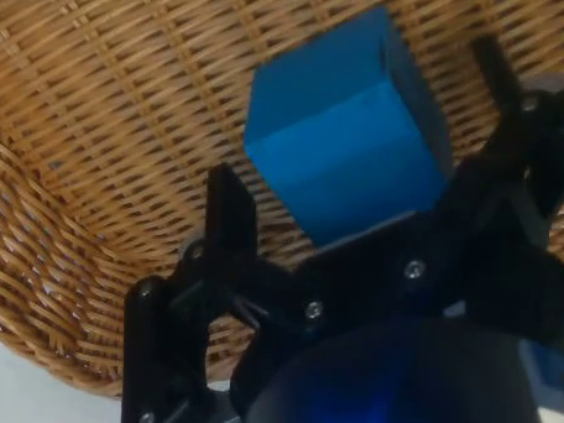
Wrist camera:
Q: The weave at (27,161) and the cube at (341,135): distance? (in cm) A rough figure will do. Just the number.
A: 15
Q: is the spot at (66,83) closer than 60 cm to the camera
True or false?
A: true
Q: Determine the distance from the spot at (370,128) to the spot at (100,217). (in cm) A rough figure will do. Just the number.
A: 15
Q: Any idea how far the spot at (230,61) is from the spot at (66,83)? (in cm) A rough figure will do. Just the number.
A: 6
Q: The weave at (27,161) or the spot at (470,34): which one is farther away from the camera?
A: weave at (27,161)
